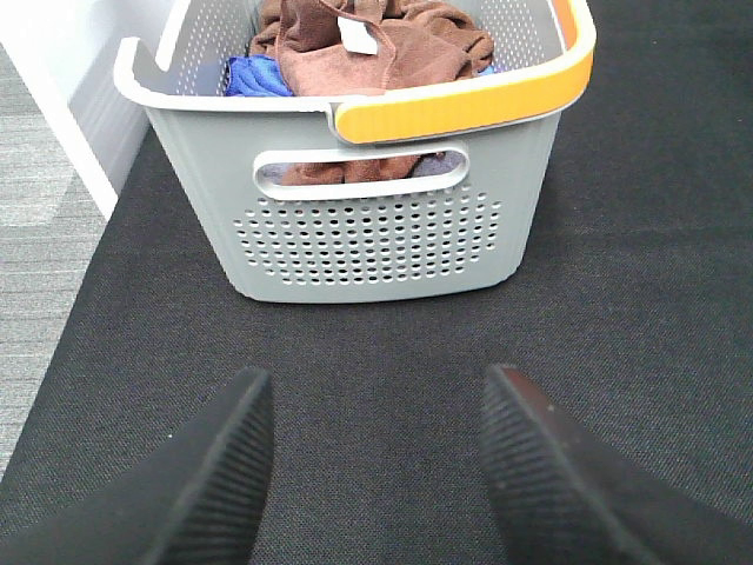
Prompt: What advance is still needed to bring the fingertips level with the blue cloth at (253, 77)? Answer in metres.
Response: Roughly 0.422 metres.

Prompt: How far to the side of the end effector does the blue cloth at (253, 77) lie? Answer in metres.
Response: Left: 0.098 metres.

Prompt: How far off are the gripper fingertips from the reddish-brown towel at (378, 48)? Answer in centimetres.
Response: Roughly 40.1 centimetres.

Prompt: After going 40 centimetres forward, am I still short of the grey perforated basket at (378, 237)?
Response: Nope.

